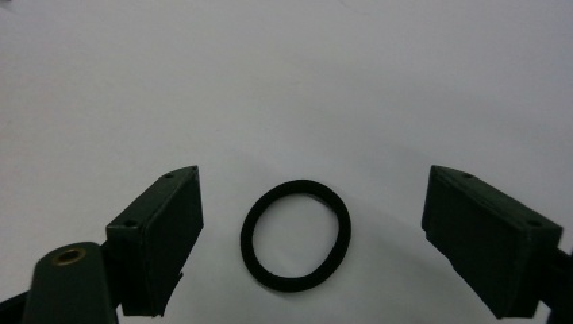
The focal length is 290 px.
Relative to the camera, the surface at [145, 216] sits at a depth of 0.064 metres.
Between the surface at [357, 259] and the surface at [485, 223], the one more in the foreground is the surface at [485, 223].
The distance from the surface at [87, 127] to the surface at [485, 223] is 0.180 metres.
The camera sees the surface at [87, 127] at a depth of 0.156 metres.
